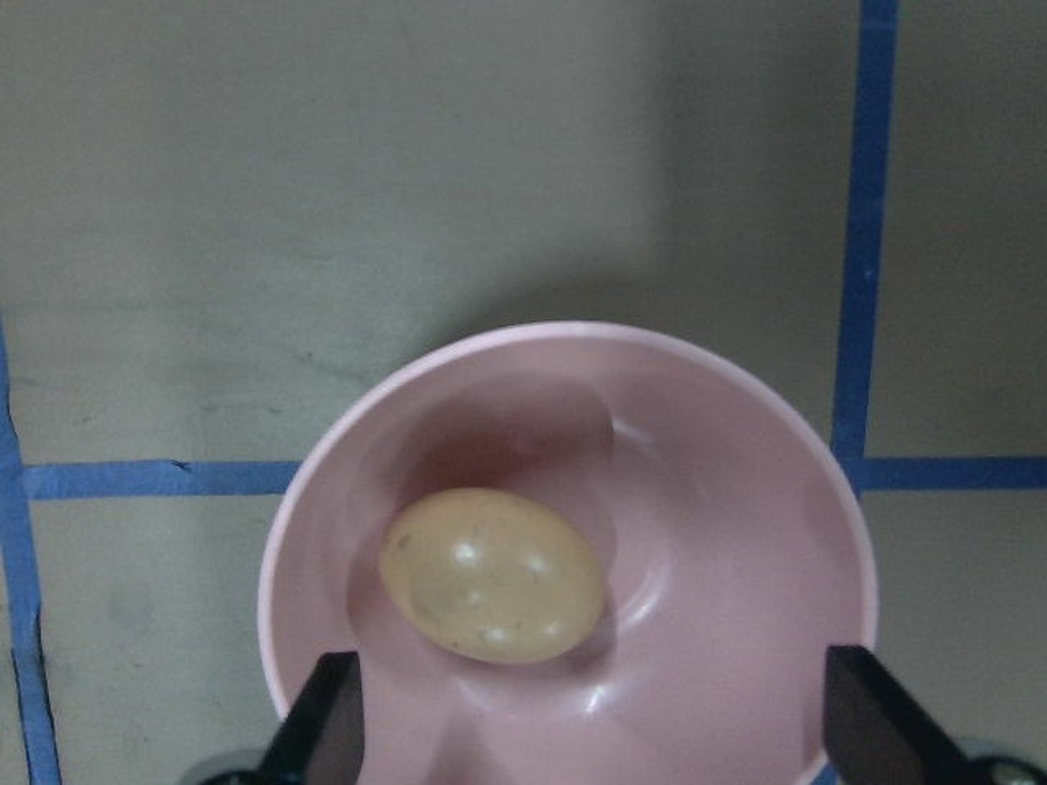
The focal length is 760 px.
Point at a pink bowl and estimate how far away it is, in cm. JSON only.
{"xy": [714, 506], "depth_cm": 20.2}
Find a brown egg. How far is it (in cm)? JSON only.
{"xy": [496, 579], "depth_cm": 18.7}
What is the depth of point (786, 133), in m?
0.200
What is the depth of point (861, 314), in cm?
20.9
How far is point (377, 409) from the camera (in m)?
0.161
